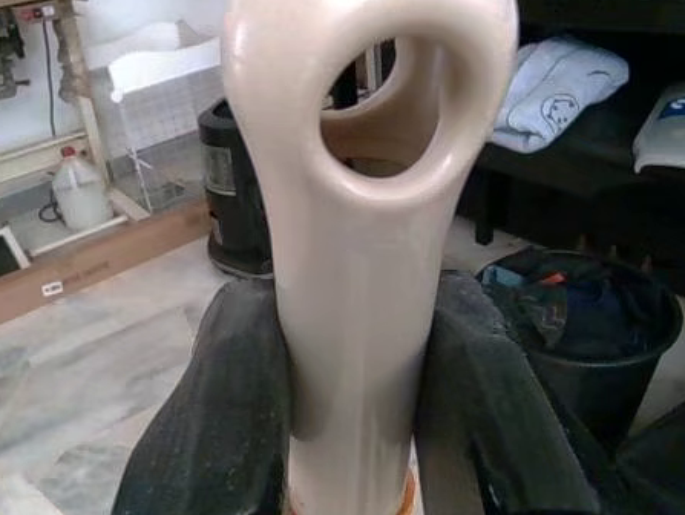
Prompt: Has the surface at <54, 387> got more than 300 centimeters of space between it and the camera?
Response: No.

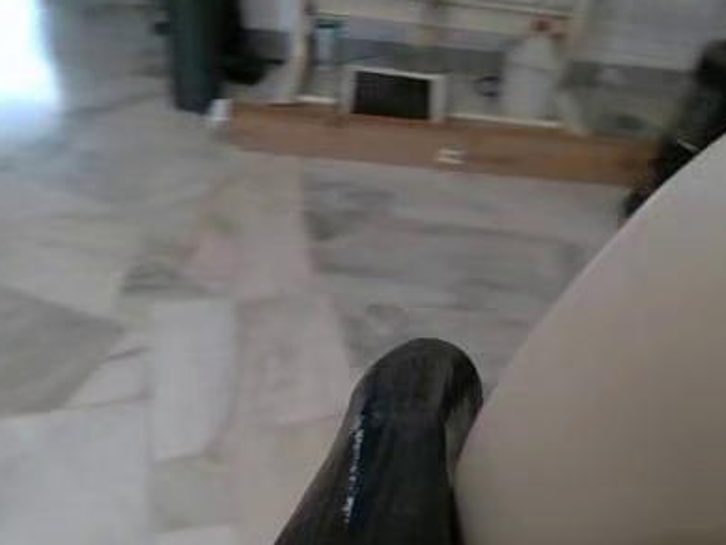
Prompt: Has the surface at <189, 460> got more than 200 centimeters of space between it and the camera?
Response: No.

